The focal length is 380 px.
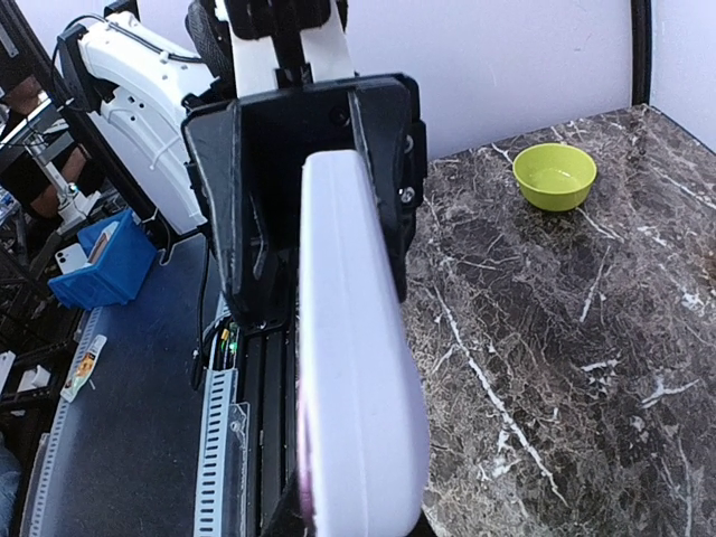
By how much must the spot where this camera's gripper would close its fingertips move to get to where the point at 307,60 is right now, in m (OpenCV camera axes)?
(-0.016, -0.133, 0.041)

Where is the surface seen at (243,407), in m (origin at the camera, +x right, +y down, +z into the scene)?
(-0.122, 0.162, 0.420)

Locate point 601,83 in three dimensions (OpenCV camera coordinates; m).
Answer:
(0.488, -0.358, 0.567)

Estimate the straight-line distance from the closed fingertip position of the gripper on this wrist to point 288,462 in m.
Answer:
0.309

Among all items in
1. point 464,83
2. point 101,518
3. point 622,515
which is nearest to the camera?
point 622,515

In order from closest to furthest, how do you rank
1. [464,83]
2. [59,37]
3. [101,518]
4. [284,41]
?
[284,41]
[59,37]
[101,518]
[464,83]

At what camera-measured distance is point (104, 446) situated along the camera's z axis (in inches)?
17.43

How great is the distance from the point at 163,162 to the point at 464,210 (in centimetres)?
39.5

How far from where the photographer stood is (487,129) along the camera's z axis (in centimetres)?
63.4

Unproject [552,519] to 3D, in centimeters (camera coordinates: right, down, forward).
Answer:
(16.9, 20.6, 23.9)

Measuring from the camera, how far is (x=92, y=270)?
0.583 meters

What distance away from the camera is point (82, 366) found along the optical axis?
568 mm

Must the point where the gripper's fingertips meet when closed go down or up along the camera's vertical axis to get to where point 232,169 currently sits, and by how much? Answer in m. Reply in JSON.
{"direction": "up", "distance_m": 0.082}

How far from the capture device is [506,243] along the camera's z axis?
17.66 inches

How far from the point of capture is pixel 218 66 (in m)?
0.208

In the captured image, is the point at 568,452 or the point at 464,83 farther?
the point at 464,83

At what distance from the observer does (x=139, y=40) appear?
10.71 inches

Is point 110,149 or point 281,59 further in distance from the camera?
point 110,149

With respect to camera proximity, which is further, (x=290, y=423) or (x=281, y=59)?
(x=290, y=423)

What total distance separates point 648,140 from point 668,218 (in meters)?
0.193

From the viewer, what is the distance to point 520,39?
0.520m

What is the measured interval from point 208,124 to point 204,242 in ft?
2.017

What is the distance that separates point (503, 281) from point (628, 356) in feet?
0.545

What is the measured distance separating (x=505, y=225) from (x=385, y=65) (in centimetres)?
31.4

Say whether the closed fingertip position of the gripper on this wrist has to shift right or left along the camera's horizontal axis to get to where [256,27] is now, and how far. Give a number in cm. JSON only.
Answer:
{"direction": "left", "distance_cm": 3.1}

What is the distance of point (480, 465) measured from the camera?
0.080m

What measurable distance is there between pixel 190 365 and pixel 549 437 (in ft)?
1.476
